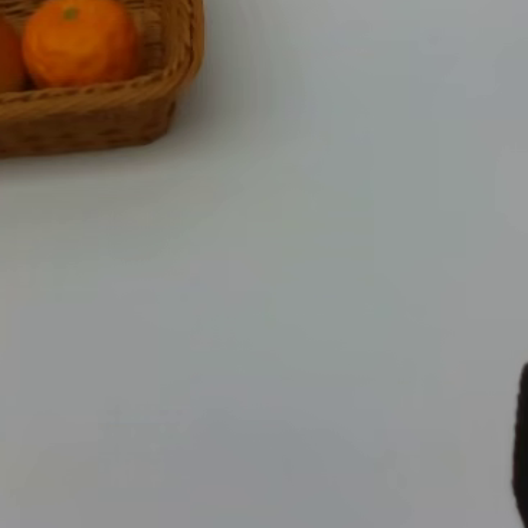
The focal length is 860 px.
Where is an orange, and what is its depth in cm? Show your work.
Pixel: (79, 36)
Opposite edges: (23, 39), (138, 39)
Size in the image = 138 - 23 = 115 px
Physical size: about 7.4 cm
Distance from the camera = focal length * physical size / size in the image = 860 * 7.4 / 115 = 55.3 cm
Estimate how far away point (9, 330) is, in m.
0.474
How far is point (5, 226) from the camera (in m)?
0.528
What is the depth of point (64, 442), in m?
0.423
